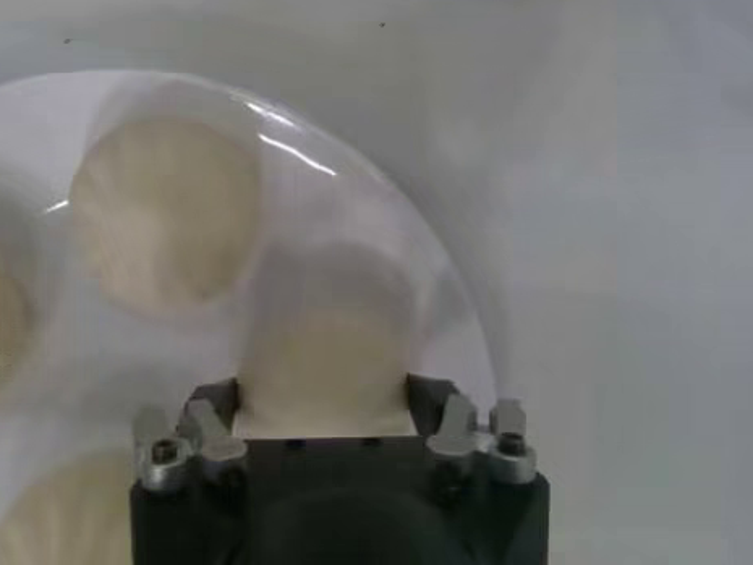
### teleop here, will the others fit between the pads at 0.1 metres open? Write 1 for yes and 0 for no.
1

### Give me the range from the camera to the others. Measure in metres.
0.217

